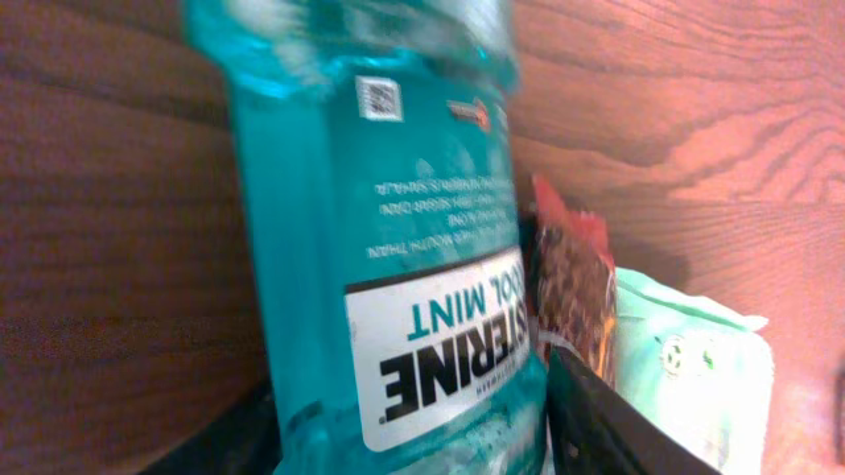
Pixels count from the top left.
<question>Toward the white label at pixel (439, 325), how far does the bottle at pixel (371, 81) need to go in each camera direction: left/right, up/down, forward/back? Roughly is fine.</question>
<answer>10 millimetres right, 37 millimetres down and 3 millimetres forward</answer>
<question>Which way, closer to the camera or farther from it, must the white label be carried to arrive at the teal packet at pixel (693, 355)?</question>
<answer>Farther</answer>
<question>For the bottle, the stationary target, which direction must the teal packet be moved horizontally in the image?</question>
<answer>Left</answer>
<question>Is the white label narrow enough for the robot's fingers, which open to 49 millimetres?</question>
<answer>Yes</answer>
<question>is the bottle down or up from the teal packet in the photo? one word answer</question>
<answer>Up</answer>
